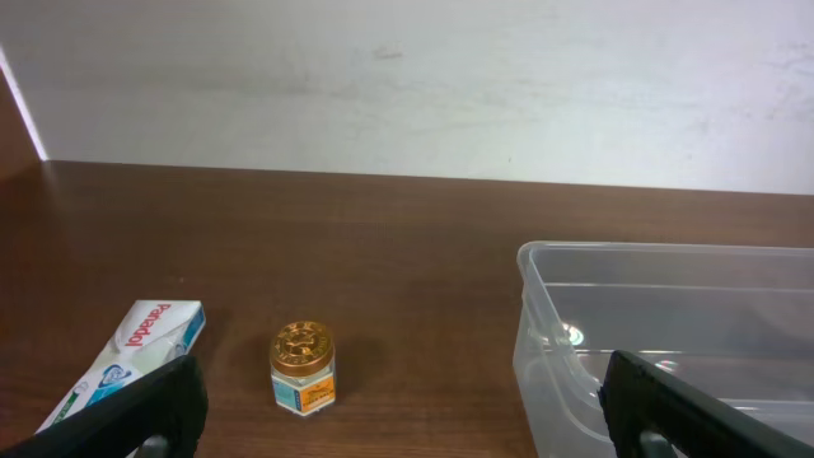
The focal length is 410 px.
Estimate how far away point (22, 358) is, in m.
0.303
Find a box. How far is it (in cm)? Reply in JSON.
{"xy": [154, 337], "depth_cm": 28.2}
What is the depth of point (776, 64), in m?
0.545
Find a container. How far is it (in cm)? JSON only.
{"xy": [705, 307], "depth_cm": 30.8}
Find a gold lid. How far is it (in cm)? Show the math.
Position in the image: (300, 355)
Edge pixels: (271, 349), (333, 349)
Size in pixels = 333 - 271 = 62 px
Physical size ≈ 3.9 cm
Distance = focal length × physical size / size in pixels = 410 × 3.9 / 62 = 25.8 cm
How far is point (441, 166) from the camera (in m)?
0.626
